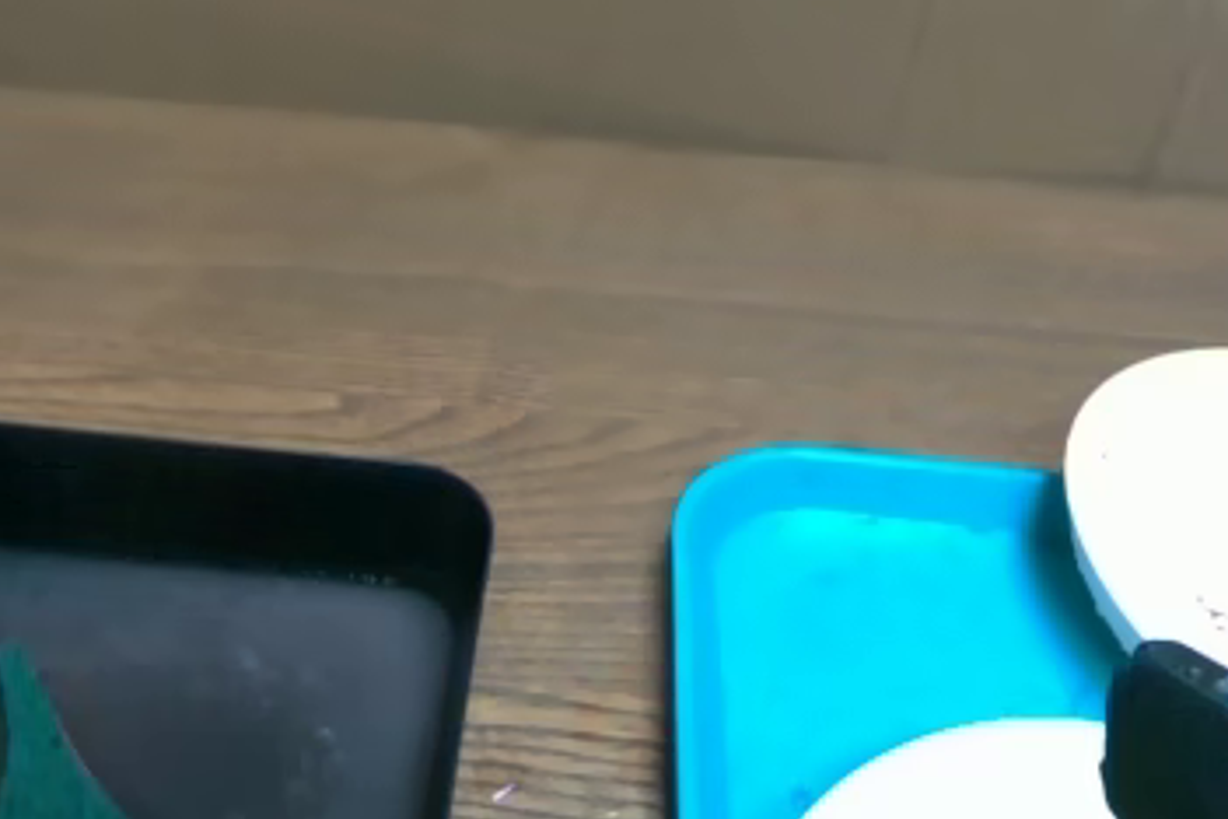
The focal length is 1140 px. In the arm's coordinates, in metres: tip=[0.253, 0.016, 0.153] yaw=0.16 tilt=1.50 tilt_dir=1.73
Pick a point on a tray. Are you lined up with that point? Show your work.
Tray: pixel (869, 603)
Spot straight below the gripper: below the image
Error right in the image ~ 0.106 m
Error up in the image ~ 0.176 m
Image right, in the arm's axes = (cos(yaw), sin(yaw)) = (cos(0.16), sin(0.16)) = (0.987, 0.159)
Image up, in the arm's axes = (-sin(yaw), cos(yaw)) = (-0.159, 0.987)
Move = error right * image right + error up * image up = 0.106 * (0.987, 0.159) + 0.176 * (-0.159, 0.987) = (0.077, 0.191) m
Target = tip + move = (0.253, 0.016) + (0.077, 0.191) = (0.330, 0.207) m
Length of the move = sqrt(0.077**2 + 0.191**2) = 0.206 m
Lined up (within 0.02 m)? 0.206 >= 0.02, so no
